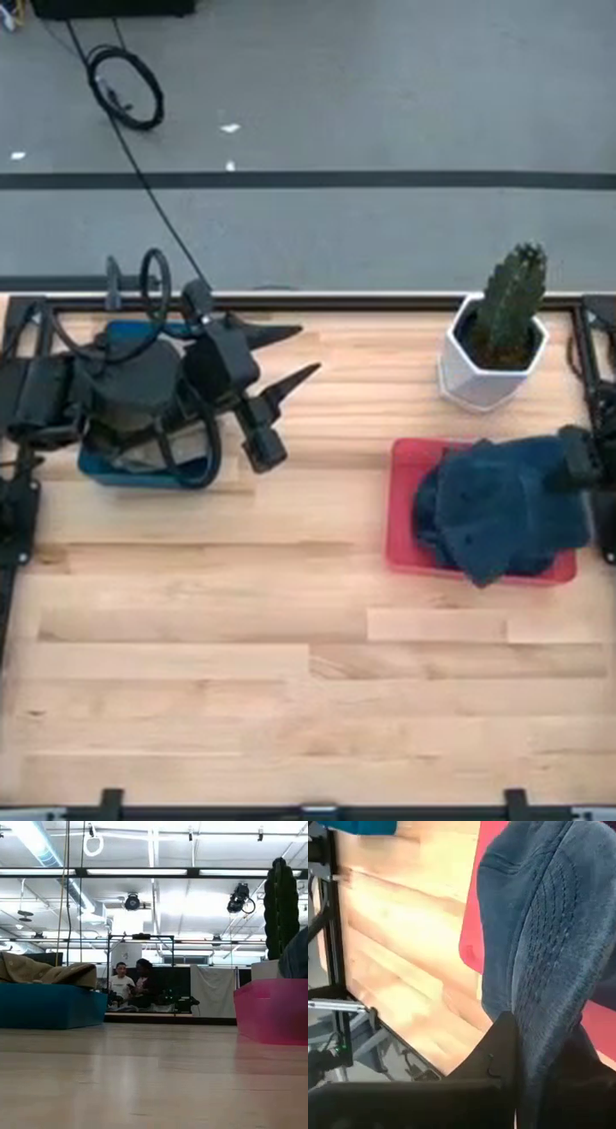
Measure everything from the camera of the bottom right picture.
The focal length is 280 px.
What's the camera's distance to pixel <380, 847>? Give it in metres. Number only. 0.543
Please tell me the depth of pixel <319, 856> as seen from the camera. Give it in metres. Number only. 0.686
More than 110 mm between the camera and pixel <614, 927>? no
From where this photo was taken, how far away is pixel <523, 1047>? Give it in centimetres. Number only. 8.6
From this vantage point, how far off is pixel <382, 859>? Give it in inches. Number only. 21.6
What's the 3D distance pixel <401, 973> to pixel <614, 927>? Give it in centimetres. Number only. 54.3
